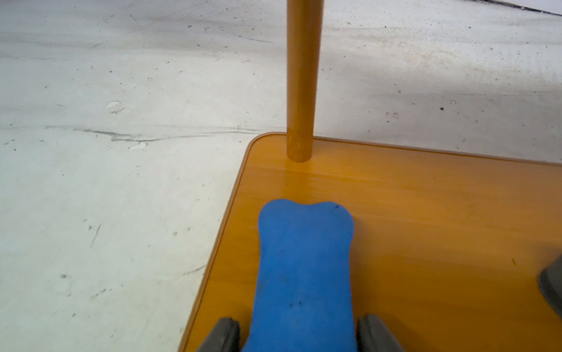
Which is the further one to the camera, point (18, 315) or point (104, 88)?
point (104, 88)

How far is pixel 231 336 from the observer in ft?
0.29

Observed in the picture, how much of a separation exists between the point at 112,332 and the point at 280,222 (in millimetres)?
77

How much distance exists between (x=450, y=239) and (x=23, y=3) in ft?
1.65

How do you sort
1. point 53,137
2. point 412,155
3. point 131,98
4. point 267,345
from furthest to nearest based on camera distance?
1. point 131,98
2. point 53,137
3. point 412,155
4. point 267,345

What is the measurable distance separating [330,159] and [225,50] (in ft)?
0.58

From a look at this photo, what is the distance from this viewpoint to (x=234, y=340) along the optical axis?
0.299ft

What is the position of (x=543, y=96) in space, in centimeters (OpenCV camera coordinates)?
(22.1, -6.2, 22.5)

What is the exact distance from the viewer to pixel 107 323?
11.8 cm

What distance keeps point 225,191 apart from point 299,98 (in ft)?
0.21

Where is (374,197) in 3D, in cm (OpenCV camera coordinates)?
(4.9, 1.0, 14.6)

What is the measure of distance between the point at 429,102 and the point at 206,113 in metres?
0.17

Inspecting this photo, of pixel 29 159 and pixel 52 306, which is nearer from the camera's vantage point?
pixel 52 306

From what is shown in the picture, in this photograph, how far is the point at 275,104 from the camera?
0.22 metres

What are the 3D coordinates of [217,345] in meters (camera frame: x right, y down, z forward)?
(-0.018, 0.044, 0.082)

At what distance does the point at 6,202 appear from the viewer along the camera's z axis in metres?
0.16

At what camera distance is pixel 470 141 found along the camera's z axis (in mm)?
189

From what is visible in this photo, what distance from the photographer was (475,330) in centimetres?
10.4

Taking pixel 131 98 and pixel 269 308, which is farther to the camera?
pixel 131 98

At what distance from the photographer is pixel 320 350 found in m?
0.08

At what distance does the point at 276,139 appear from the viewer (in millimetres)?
175

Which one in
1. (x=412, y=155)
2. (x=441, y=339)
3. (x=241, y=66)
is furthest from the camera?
(x=241, y=66)

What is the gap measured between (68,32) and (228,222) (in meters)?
0.30
